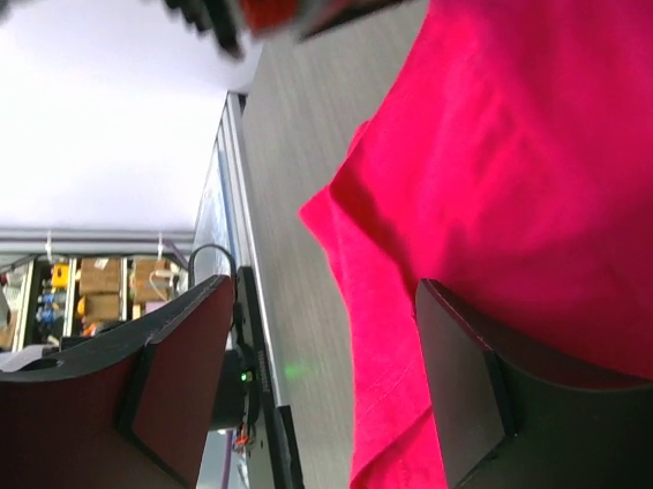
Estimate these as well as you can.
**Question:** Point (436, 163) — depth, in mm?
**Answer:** 149

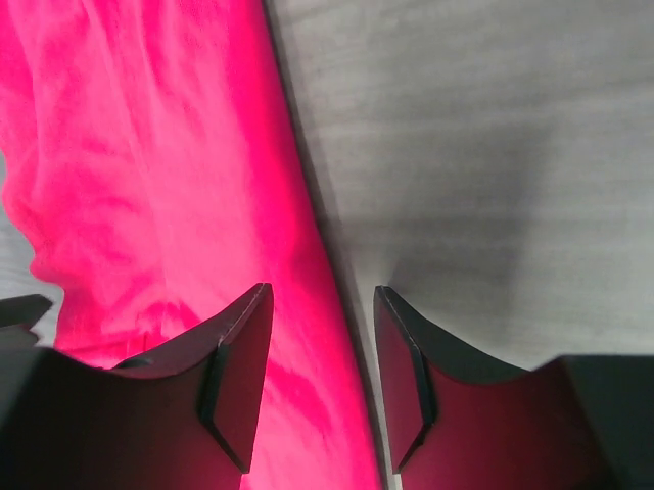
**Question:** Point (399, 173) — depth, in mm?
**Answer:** 137

